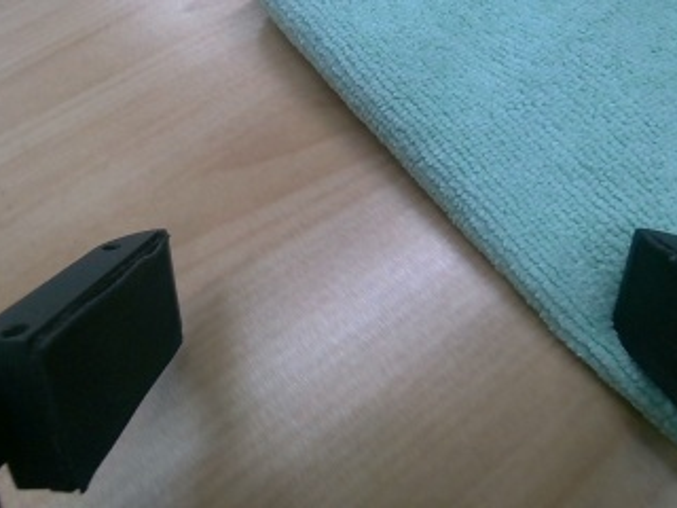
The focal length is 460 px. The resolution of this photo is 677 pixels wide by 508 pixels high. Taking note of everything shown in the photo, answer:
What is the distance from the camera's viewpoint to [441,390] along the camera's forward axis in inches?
3.71

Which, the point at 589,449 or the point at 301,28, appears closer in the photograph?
the point at 589,449

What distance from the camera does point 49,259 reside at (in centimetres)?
11.4

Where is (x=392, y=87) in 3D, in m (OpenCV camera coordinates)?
(0.012, -0.038, 0.104)

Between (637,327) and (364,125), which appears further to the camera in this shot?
(364,125)

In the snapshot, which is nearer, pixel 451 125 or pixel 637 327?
pixel 637 327

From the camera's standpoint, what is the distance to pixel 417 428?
9.2cm

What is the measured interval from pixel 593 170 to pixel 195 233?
93 millimetres

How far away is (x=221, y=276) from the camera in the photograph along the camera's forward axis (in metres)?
0.108

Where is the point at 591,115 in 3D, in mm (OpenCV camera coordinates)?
(59, -32, 103)

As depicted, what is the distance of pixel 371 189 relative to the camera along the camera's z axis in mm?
113

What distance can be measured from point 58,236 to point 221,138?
4.6 cm

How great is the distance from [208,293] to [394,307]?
0.043 meters

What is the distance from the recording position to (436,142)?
0.327 ft

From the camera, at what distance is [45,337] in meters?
0.059

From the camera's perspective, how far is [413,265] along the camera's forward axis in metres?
0.105

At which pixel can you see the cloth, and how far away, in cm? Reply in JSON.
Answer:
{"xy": [595, 128], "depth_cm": 10.1}

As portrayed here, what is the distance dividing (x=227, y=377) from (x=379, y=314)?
0.035 m
